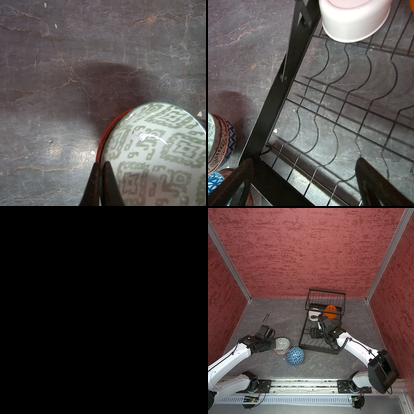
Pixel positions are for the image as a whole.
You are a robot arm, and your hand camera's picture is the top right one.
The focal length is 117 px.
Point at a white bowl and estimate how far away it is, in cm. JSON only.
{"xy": [352, 19], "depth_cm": 15.7}
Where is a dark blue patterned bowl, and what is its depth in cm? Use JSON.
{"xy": [231, 138], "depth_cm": 25.1}
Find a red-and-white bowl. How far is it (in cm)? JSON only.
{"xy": [220, 147], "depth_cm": 22.4}
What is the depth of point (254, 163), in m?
0.21
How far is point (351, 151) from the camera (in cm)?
19.6
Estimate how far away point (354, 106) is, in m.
0.19
